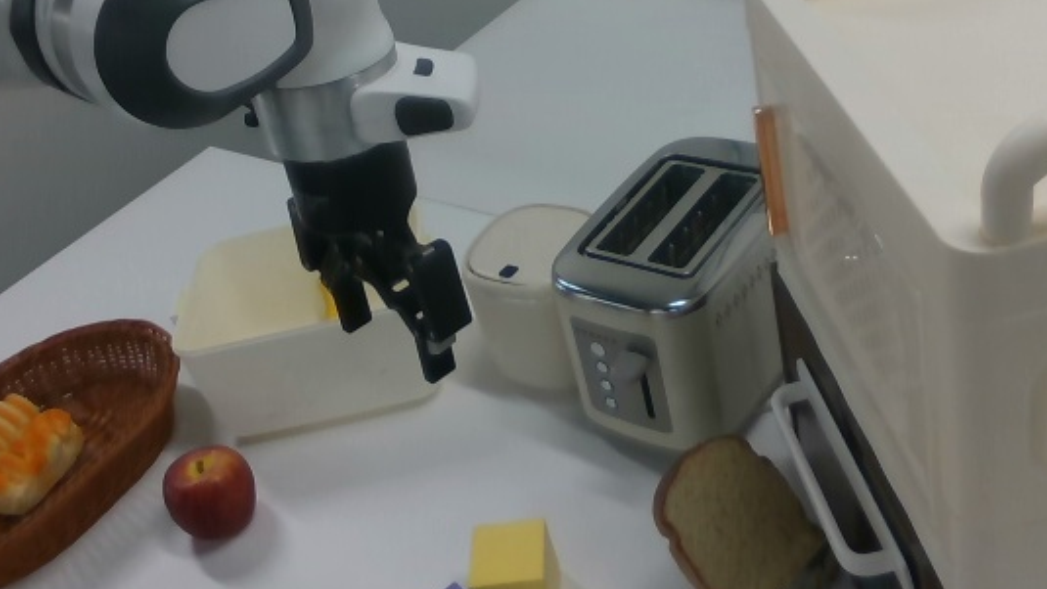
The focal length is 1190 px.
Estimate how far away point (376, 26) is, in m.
0.66
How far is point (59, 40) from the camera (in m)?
0.59
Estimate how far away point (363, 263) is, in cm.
72.7
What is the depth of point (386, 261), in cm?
72.1
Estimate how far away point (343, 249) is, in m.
0.75
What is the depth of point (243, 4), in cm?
57.9
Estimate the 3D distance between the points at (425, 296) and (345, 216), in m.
0.07
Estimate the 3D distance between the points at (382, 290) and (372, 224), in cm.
4.9
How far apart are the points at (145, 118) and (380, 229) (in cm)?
16.8
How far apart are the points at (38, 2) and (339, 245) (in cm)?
23.4
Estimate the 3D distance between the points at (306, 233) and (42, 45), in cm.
23.3
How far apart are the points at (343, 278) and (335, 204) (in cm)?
12.1
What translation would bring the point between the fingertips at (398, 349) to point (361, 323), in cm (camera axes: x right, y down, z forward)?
-2.9, -1.4, 3.0
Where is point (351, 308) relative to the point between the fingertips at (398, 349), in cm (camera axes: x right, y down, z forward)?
-3.4, -2.6, 2.0
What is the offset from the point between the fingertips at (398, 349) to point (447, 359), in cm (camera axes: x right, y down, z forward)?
3.5, 0.0, -4.7
